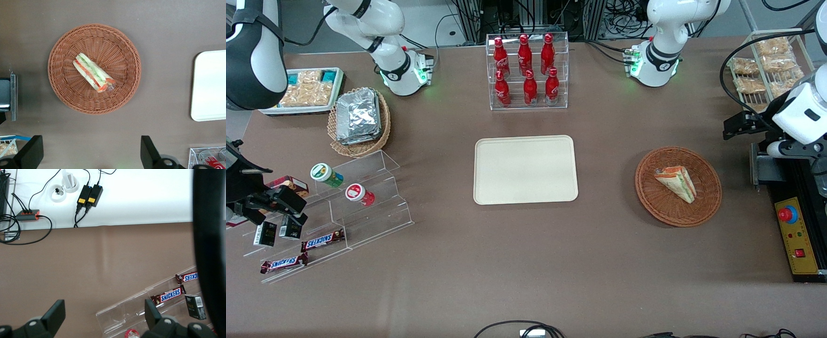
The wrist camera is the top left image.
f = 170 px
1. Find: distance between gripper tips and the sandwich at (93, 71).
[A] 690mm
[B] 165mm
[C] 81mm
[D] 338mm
D
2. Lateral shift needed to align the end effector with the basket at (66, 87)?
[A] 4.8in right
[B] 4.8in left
B
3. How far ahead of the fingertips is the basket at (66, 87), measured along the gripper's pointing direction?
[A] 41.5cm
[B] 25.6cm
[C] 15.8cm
A
